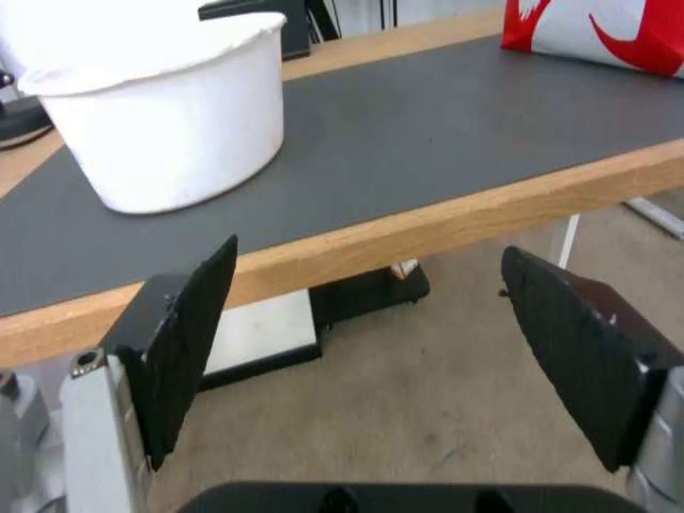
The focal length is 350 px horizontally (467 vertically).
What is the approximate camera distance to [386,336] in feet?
3.974

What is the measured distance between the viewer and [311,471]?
3.093 ft

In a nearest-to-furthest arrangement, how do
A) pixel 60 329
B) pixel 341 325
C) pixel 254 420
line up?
pixel 60 329 → pixel 254 420 → pixel 341 325

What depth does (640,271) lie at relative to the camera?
1266 millimetres

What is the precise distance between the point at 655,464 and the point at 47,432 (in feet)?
0.429

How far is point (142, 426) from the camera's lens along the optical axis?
0.264 feet

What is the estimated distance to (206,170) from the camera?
299 mm

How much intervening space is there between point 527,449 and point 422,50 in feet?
2.580

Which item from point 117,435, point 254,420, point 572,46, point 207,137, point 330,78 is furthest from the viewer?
point 254,420

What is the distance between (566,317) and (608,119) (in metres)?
0.313

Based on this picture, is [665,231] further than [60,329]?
Yes

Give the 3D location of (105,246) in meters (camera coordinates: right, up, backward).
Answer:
(-0.197, 0.008, -0.287)

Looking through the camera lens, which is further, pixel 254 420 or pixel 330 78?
pixel 254 420

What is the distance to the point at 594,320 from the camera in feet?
0.276

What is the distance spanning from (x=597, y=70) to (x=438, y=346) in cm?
83.5

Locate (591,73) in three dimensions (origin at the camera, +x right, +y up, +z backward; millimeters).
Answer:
(293, 165, -408)

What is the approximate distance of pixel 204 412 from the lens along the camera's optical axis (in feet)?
3.677

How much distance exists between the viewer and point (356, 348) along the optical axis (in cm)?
119.8

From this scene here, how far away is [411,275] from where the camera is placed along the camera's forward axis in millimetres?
1342

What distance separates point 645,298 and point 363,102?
4.149 feet

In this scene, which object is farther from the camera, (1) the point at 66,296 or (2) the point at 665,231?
(2) the point at 665,231

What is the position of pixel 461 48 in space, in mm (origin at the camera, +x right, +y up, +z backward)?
(193, 258, -566)

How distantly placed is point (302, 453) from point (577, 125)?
0.892 m
